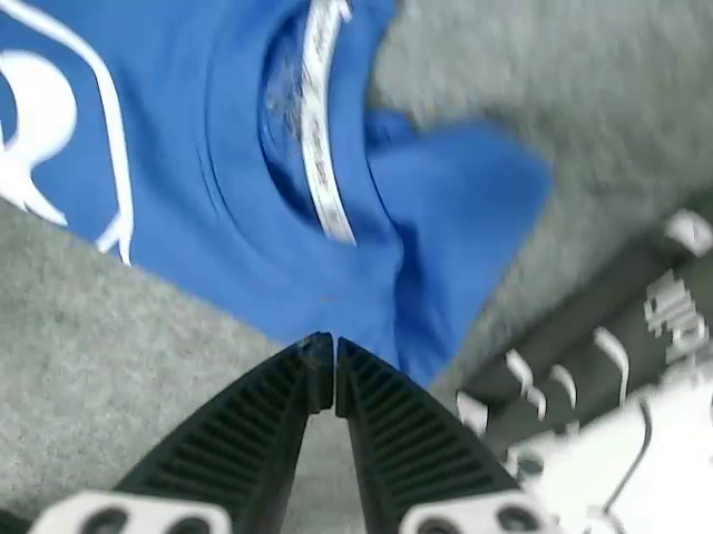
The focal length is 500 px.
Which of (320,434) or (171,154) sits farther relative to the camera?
(320,434)

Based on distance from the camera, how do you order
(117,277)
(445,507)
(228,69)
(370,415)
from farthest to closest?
(117,277) → (228,69) → (370,415) → (445,507)

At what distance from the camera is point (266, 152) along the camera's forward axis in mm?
208

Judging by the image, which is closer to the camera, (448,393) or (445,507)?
(445,507)

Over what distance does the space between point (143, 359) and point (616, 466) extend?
213 mm

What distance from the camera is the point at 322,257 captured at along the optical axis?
0.720 feet

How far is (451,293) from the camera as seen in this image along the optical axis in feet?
0.740

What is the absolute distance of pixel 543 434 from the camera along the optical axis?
207 millimetres

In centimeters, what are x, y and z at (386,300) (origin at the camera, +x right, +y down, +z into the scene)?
(1.5, 1.7, 22.5)

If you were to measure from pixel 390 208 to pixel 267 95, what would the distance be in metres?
0.067

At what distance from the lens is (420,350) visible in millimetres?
235

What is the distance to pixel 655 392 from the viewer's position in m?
0.201

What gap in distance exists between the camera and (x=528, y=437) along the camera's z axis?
20.9 centimetres

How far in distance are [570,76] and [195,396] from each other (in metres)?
0.223

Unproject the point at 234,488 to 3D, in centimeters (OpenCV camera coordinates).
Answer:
(-1.9, 3.7, 8.2)

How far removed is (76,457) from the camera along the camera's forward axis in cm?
26.4

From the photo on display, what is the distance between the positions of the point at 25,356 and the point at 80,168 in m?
0.100

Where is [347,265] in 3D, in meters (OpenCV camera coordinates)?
(-0.003, 0.001, 0.220)

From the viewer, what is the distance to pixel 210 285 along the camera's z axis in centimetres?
22.8

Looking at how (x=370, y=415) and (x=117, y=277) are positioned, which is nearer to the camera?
(x=370, y=415)

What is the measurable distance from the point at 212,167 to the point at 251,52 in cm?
4.8

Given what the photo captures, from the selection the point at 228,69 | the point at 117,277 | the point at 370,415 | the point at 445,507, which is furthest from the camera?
the point at 117,277

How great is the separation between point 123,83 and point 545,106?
170 mm
